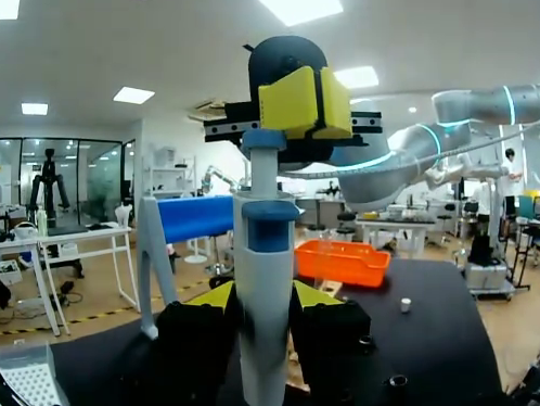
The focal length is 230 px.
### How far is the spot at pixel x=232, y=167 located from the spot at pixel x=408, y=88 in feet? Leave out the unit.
15.8

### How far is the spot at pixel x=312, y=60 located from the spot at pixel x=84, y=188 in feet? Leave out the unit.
19.5

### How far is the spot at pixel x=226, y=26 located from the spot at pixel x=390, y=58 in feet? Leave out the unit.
6.6

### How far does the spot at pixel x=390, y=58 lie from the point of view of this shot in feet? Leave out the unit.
7.2

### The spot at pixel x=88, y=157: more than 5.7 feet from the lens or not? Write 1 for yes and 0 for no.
1

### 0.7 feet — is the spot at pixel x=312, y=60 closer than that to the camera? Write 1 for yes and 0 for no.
1

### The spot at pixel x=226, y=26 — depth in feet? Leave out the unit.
5.8

